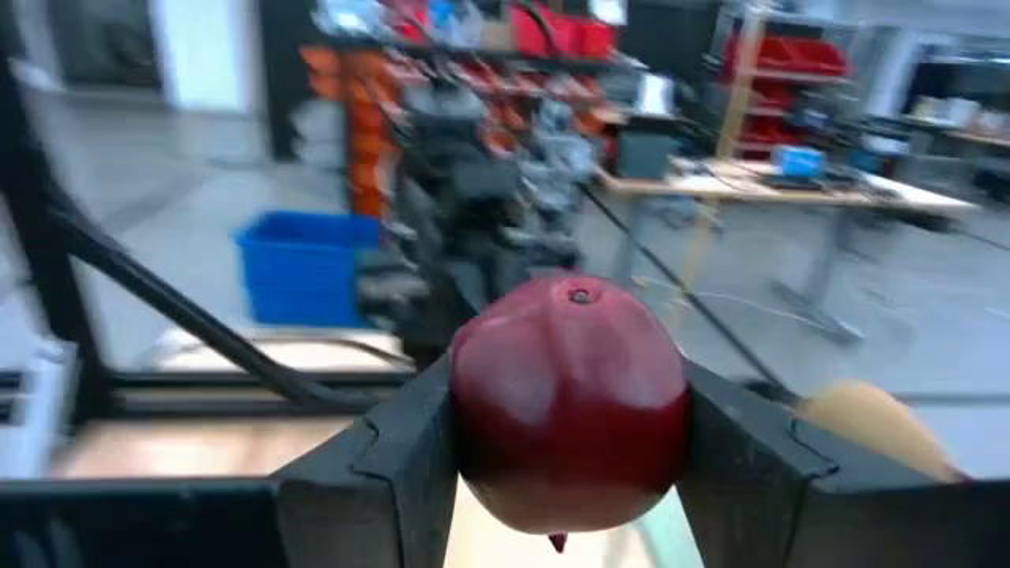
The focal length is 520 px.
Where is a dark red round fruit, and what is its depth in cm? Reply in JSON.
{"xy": [570, 401], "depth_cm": 8.4}
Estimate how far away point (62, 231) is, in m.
0.476
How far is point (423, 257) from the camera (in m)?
0.392
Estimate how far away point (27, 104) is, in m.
0.432
